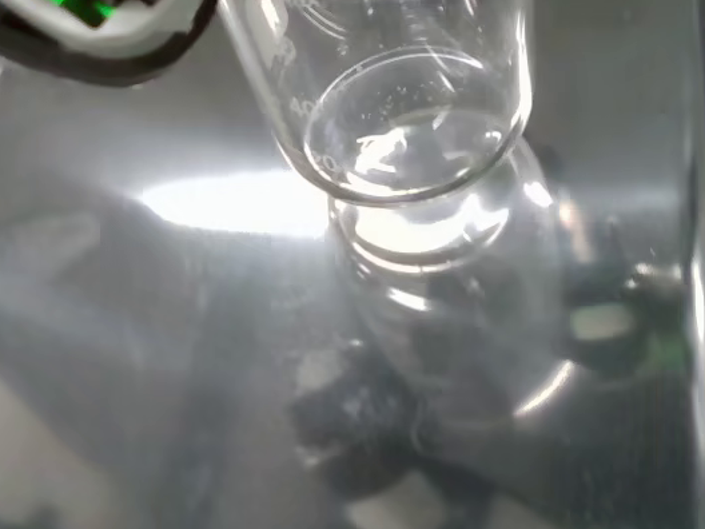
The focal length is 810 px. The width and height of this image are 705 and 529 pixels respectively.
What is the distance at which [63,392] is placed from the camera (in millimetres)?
160

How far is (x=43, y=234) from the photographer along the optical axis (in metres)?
0.185

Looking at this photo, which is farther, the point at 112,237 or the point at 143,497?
the point at 112,237

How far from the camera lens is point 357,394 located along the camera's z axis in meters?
0.145

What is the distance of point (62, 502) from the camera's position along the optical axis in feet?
0.484

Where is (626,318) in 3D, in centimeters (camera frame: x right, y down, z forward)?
(4.7, 0.9, 13.9)

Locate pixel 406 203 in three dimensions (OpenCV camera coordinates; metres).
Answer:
(0.011, -0.012, 0.160)

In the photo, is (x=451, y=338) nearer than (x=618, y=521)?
No

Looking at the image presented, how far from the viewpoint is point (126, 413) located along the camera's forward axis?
0.506 feet

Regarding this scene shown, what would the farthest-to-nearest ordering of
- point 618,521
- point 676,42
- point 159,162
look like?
point 159,162
point 676,42
point 618,521

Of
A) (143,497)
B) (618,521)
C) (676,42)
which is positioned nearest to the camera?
(618,521)

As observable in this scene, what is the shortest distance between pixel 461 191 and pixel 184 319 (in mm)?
61

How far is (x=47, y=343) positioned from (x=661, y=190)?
4.88 inches

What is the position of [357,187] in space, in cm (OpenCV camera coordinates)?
(0.1, -1.6, 16.5)

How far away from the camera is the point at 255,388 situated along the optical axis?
0.493 feet

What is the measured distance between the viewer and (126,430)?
0.152 m

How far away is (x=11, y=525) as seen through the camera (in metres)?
0.147

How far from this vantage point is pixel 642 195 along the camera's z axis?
0.152 m

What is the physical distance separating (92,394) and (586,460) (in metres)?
0.092

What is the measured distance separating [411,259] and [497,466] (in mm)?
44

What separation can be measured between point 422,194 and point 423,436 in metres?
0.048

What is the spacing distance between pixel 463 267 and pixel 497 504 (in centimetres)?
4.5
